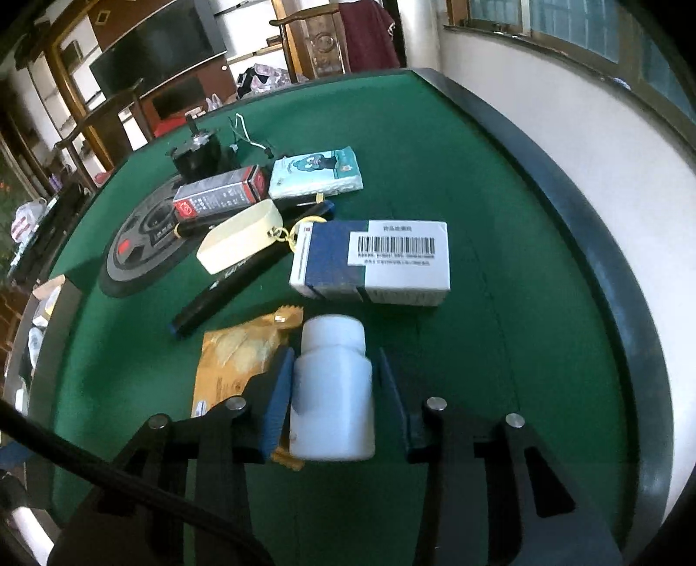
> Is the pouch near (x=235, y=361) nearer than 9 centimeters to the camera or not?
Nope.
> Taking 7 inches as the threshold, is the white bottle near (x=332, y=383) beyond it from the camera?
Nope.
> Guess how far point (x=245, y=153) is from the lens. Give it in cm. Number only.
30.7
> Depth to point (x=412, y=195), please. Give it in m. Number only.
0.198
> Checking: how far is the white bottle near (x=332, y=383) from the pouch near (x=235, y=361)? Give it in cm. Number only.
5.3
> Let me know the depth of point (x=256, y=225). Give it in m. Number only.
0.163
